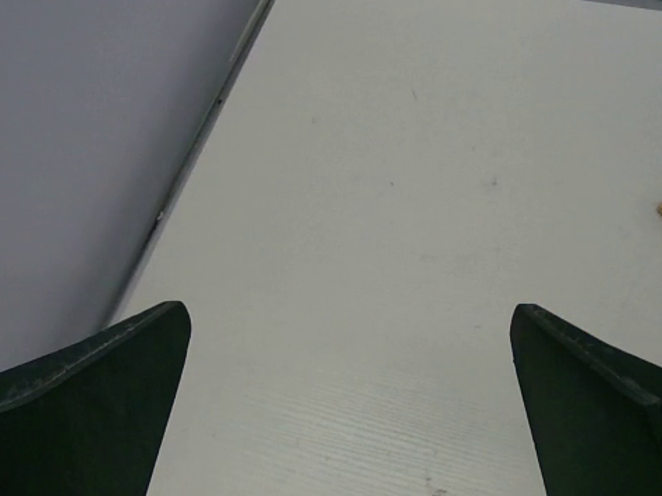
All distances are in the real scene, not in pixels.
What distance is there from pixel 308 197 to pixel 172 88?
0.605 ft

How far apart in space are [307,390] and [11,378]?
1.119 ft

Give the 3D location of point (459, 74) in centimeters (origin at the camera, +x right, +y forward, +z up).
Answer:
(13.6, 56.9, 18.4)

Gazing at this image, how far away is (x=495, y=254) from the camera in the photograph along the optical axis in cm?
46.2

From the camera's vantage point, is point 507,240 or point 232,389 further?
point 507,240

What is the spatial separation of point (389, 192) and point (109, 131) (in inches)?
9.86

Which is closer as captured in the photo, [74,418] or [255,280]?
[74,418]

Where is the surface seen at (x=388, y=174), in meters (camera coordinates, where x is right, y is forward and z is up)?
(0.055, 0.514, 0.069)

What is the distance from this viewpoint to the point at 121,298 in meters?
0.49

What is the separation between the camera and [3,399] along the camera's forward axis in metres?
0.08

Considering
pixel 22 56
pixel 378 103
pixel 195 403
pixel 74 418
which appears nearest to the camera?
pixel 74 418

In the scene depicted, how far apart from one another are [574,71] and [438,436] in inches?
15.85

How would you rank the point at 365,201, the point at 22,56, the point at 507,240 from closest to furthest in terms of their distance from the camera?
the point at 22,56
the point at 507,240
the point at 365,201

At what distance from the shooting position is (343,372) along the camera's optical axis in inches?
16.78

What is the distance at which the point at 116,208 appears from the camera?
0.51m

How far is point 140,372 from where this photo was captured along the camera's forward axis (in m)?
0.12

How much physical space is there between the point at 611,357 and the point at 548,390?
0.077 ft

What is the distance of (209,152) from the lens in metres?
0.55

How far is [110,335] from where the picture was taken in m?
0.12

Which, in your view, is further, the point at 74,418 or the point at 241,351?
the point at 241,351

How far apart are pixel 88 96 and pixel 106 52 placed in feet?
0.14

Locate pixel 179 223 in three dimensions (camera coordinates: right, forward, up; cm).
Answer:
(-13.9, 51.3, 2.2)

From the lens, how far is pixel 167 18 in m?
0.53
